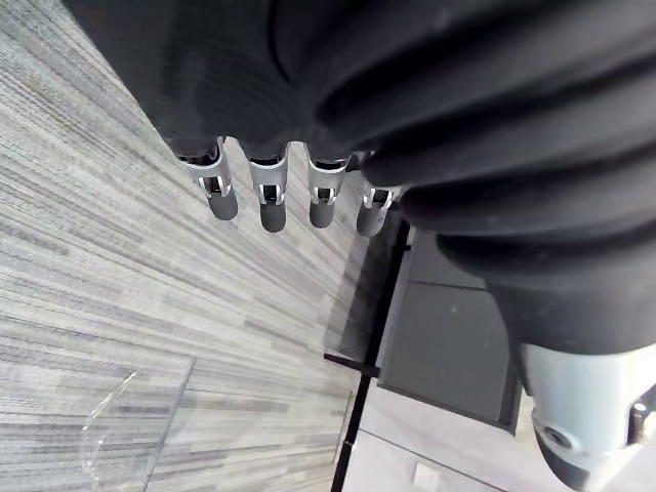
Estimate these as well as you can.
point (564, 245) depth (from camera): 7 cm
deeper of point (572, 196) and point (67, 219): point (67, 219)
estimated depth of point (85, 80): 45 cm
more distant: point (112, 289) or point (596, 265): point (112, 289)
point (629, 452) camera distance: 12 cm
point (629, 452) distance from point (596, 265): 11 cm
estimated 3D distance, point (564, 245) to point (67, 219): 61 cm
